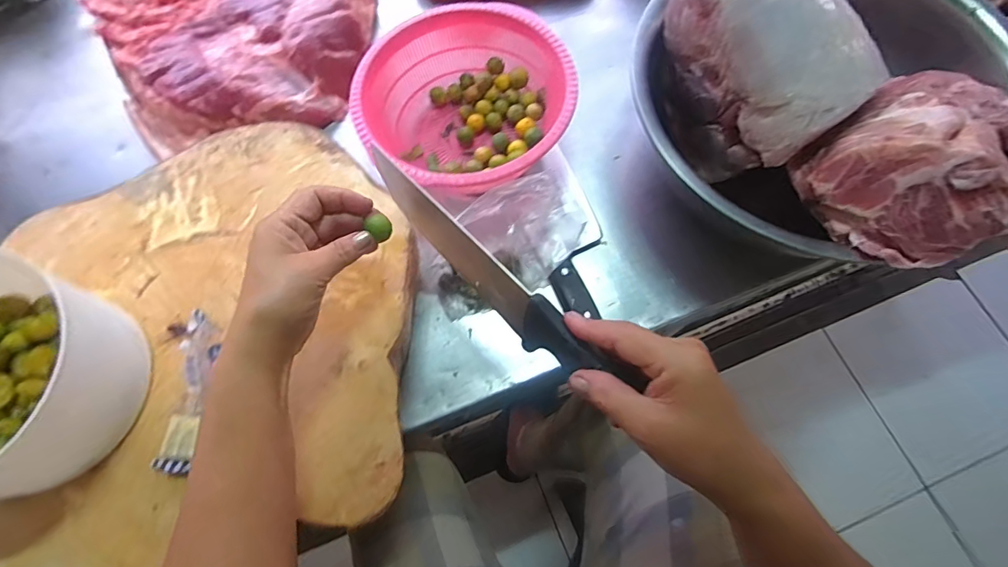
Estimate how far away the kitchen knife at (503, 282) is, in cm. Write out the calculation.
Edges: (371, 154), (645, 388)
Physical size across the view ~ 27.8 cm
Size in pixels = sqrt((645 - 371)**2 + (388 - 154)**2) = 360 px
Focal length ~ 470 px
Distance = focal length * physical size / size in pixels = 470 * 27.8 / 360 = 36.3 cm
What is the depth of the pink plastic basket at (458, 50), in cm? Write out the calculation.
Edges: (349, 97), (579, 97)
Physical size across the view ~ 26.4 cm
Size in pixels = 579 - 349 = 230 px
Distance = focal length * physical size / size in pixels = 470 * 26.4 / 230 = 53.9 cm
